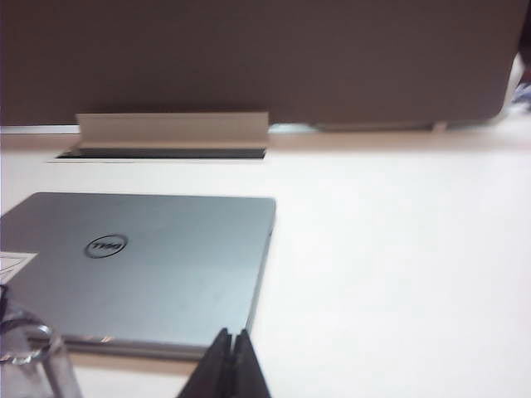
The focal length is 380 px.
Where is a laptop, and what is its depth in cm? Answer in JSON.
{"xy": [158, 265], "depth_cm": 35.3}
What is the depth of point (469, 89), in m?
0.656
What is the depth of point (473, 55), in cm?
62.7
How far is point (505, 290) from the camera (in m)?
0.332
